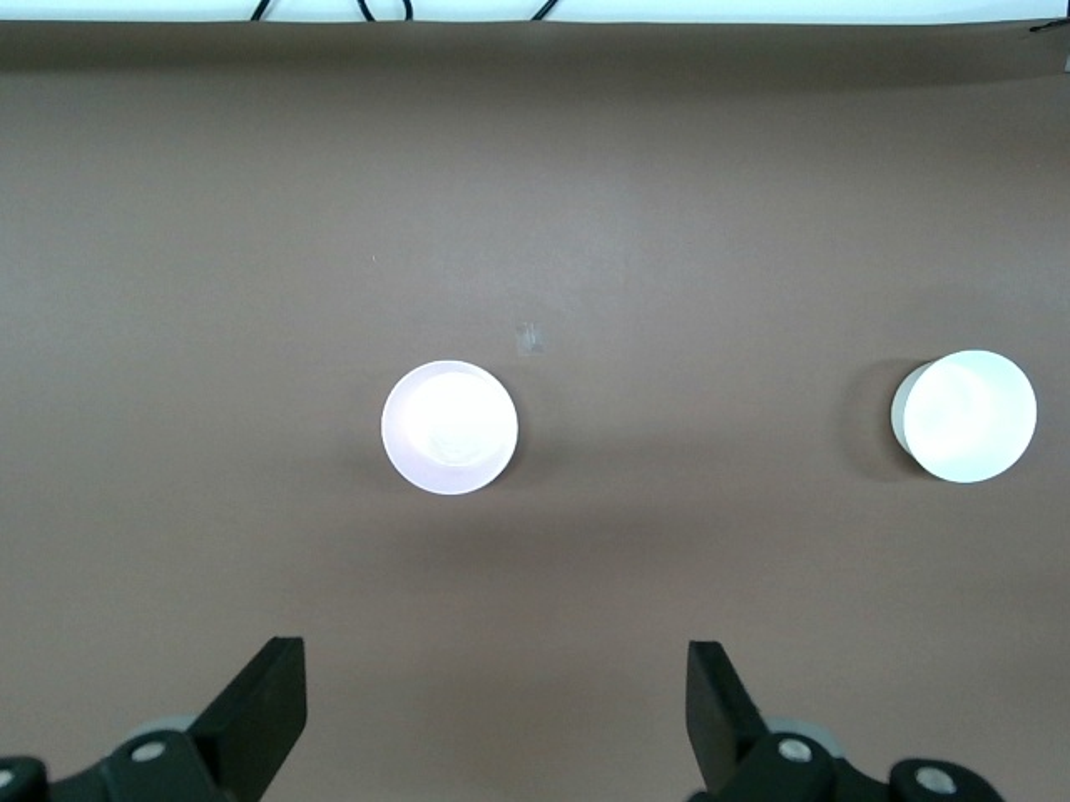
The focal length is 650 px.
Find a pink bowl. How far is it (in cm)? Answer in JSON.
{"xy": [447, 428], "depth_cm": 60.7}
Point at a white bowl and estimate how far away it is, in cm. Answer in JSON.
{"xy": [967, 418], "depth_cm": 59.8}
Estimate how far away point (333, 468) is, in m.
0.614
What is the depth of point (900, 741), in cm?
63.9
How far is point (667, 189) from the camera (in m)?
0.589
